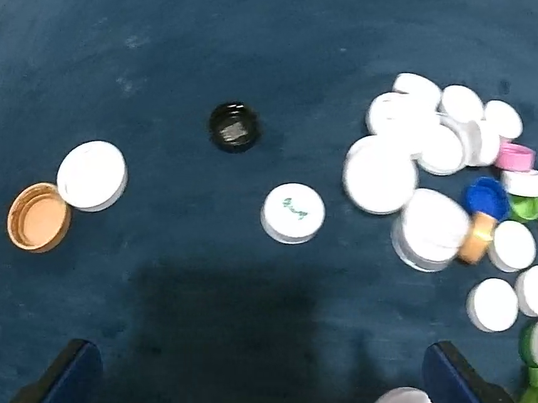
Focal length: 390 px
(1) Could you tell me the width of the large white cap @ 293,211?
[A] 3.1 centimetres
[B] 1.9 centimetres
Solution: [A] 3.1 centimetres
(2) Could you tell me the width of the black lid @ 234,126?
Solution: 2.7 centimetres
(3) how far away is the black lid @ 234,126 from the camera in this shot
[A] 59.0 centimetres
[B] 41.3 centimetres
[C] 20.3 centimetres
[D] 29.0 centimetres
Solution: [C] 20.3 centimetres
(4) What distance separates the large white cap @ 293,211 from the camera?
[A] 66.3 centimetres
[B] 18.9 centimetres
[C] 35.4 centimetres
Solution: [B] 18.9 centimetres
